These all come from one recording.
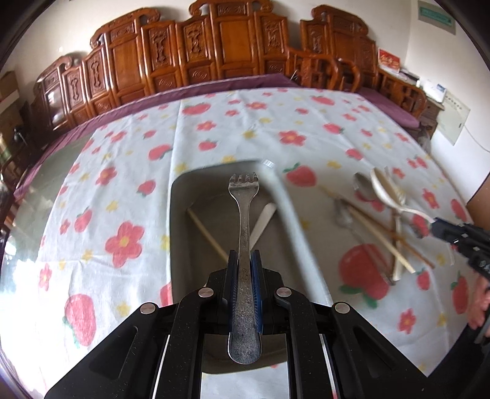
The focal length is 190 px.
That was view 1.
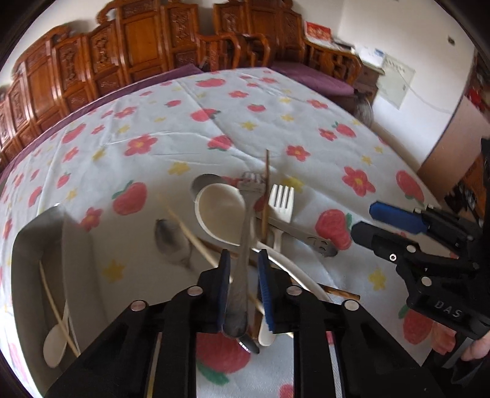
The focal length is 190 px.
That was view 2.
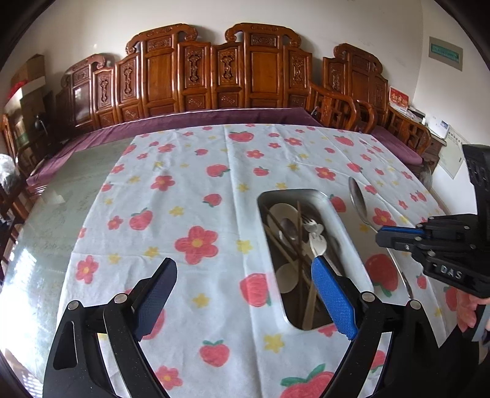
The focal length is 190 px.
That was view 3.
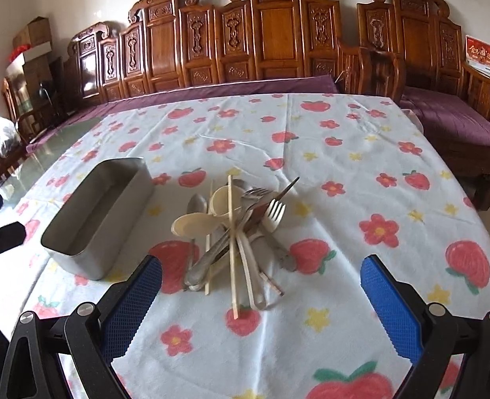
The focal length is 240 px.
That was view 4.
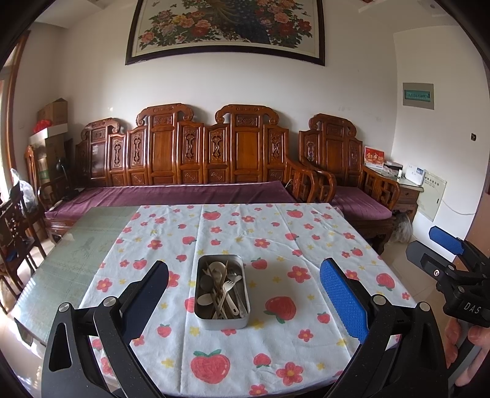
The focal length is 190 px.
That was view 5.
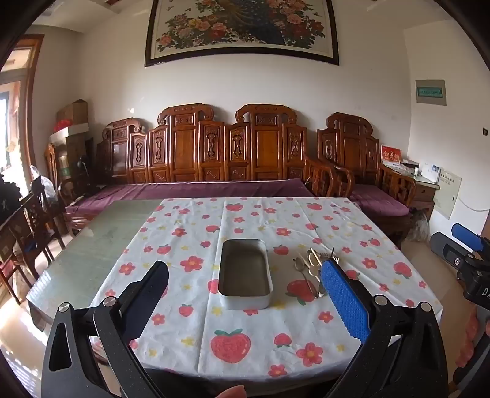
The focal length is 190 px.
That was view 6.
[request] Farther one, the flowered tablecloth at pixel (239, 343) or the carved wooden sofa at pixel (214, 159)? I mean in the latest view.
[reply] carved wooden sofa
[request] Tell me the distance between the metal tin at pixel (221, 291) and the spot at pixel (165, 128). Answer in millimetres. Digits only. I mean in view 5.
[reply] 1396
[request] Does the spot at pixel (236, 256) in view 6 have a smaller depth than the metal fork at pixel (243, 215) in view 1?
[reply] no
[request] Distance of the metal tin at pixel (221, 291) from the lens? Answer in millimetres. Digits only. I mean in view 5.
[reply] 440
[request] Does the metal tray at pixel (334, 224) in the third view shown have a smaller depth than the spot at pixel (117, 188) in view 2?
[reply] no
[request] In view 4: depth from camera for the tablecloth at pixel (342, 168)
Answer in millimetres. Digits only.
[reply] 374
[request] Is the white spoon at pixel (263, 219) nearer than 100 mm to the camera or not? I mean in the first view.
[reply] no
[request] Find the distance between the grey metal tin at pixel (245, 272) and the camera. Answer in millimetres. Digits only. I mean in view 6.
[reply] 493
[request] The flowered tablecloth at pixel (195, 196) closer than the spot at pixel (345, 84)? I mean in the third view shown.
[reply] yes
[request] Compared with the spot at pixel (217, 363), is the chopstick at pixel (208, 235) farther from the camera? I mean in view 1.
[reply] yes
